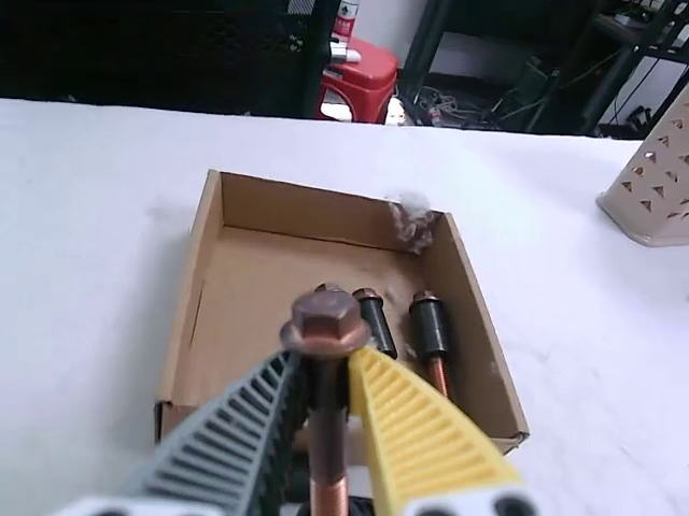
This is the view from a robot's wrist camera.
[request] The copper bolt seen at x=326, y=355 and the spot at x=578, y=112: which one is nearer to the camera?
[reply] It looks like the copper bolt seen at x=326, y=355 is nearer.
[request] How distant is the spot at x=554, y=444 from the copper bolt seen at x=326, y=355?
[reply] approx 22.9 cm
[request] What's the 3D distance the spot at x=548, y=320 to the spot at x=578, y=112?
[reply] Approximately 184.4 cm.
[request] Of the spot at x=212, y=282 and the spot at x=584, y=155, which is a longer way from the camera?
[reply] It would be the spot at x=584, y=155.
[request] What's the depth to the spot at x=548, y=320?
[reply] About 36.9 cm.
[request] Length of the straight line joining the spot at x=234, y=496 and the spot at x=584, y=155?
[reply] About 70.9 cm.
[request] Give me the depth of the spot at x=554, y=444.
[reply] Estimated at 28.4 cm.
